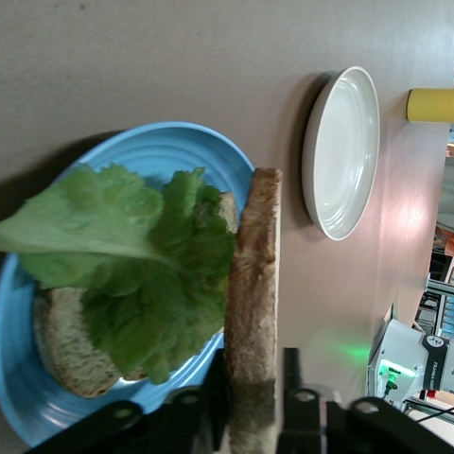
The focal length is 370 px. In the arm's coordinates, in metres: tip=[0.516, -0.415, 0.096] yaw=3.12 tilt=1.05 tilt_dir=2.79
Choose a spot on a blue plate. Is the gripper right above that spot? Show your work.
Blue plate: at (38, 409)
Going straight down, the gripper lands at: (158, 325)
Gap right in the picture ≈ -0.055 m
Gap up in the picture ≈ -0.022 m
Picture right, in the arm's axes = (cos(yaw), sin(yaw)) = (cos(3.12), sin(3.12)) = (-1.000, 0.022)
Picture up, in the arm's axes = (-sin(yaw), cos(yaw)) = (-0.022, -1.000)
Move = gap right · picture right + gap up · picture up = -0.055 · (-1.000, 0.022) + (-0.022) · (-0.022, -1.000) = (0.055, 0.021) m
Target = tip + move = (0.516, -0.415) + (0.055, 0.021) = (0.571, -0.394) m
Distance to move = √(0.055² + 0.021²) = 0.059 m
Lined up (within 0.02 m)? 0.059 ≥ 0.02, so no
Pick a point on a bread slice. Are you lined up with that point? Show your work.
Bread slice: at (251, 322)
Going straight down, the gripper lands at: (158, 325)
Gap right in the picture ≈ -0.020 m (as if seen from straight overhead; perspective puts the point's pixel right of the landing spot)
Gap up in the picture ≈ 0.043 m
Picture right, in the arm's axes = (cos(yaw), sin(yaw)) = (cos(3.12), sin(3.12)) = (-1.000, 0.022)
Picture up, in the arm's axes = (-sin(yaw), cos(yaw)) = (-0.022, -1.000)
Move = gap right · picture right + gap up · picture up = -0.020 · (-1.000, 0.022) + 0.043 · (-0.022, -1.000) = (0.019, -0.043) m
Target = tip + move = (0.516, -0.415) + (0.019, -0.043) = (0.535, -0.458) m
Distance to move = √(0.019² + (-0.043)²) = 0.047 m
Lined up (within 0.02 m)? 0.047 ≥ 0.02, so no
